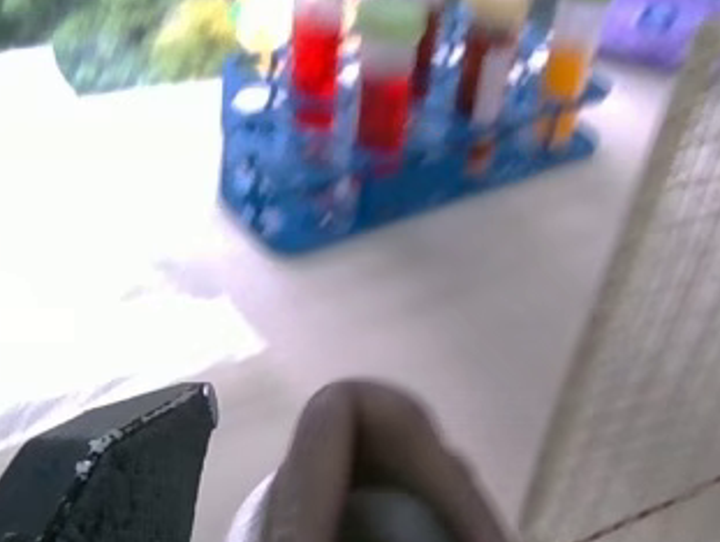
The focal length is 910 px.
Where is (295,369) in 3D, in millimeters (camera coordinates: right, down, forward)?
(-26, 41, 381)

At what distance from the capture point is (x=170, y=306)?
0.403 metres

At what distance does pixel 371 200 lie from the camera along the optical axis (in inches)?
18.36

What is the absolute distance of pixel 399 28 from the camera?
44.3 cm

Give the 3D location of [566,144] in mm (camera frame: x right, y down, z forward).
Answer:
(124, -75, 543)

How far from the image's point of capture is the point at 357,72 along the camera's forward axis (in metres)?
0.463

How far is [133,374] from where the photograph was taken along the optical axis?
1.207 feet

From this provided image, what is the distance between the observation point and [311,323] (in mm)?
406

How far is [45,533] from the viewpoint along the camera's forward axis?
0.067m

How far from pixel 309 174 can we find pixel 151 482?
362 mm

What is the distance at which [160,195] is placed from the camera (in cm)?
46.3

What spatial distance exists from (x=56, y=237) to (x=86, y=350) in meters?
0.077

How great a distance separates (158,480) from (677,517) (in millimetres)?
289

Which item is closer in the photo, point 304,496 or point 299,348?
point 304,496

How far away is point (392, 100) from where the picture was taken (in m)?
0.454

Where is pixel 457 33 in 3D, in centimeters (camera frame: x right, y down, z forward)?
(5.8, -13.8, 54.3)

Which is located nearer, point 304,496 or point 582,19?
point 304,496

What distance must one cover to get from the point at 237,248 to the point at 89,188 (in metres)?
0.082

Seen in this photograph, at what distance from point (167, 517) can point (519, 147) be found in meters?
0.452

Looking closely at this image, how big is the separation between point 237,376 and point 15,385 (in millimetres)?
83
